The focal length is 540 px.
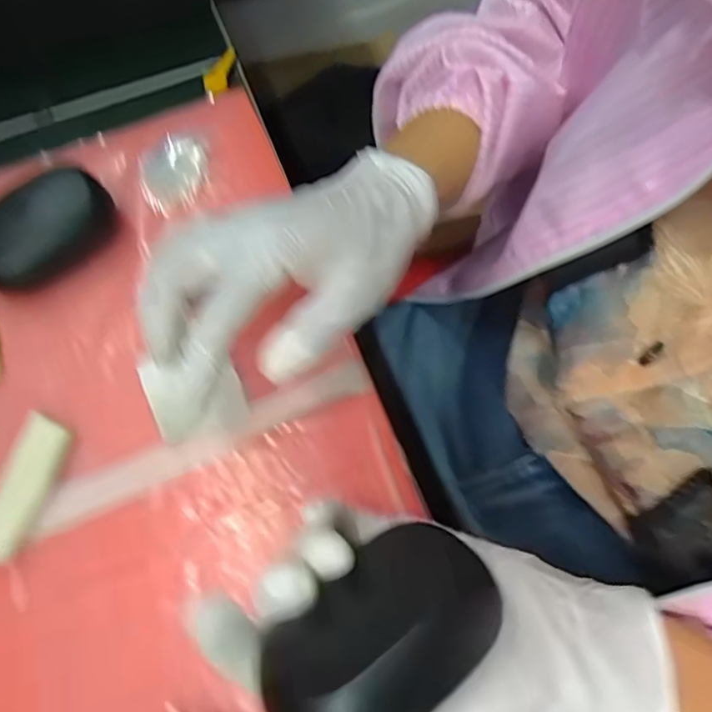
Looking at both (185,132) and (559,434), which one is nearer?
(559,434)

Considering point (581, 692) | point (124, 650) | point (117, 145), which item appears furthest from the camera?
point (117, 145)

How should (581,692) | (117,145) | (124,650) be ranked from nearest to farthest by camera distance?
(581,692) < (124,650) < (117,145)

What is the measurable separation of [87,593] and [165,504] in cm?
5.4

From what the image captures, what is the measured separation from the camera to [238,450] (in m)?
0.29

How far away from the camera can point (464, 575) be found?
19.3 centimetres

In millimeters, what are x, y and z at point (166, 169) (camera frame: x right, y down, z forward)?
(-120, -119, 341)

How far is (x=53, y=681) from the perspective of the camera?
0.871 feet

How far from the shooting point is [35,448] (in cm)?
28.2

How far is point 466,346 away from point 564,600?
24.9 centimetres

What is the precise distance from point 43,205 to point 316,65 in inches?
17.31

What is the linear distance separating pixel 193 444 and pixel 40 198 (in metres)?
0.17

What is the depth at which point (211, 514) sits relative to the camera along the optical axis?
0.28 m

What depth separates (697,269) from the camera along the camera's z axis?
194 mm

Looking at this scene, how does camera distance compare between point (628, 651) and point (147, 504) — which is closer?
point (628, 651)

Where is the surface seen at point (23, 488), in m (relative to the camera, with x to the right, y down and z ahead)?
(-0.169, 0.067, 0.278)

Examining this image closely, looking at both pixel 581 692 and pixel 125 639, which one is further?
pixel 125 639

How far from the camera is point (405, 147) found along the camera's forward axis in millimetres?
298

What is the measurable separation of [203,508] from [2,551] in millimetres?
99

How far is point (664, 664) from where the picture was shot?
0.20 meters

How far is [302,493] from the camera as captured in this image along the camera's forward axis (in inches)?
11.17

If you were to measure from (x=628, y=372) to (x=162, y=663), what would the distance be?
0.25m

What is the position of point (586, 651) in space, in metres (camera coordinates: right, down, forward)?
(0.080, 0.103, 0.193)
